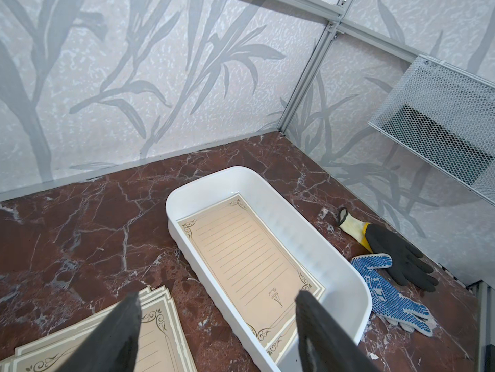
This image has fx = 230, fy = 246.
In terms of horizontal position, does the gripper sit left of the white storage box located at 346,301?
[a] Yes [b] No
[a] Yes
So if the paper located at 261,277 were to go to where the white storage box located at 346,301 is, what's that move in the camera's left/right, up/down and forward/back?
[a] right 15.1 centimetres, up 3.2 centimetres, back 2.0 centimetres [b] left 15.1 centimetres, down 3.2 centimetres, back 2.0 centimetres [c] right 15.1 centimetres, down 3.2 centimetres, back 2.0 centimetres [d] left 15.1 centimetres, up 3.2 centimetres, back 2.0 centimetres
[c] right 15.1 centimetres, down 3.2 centimetres, back 2.0 centimetres
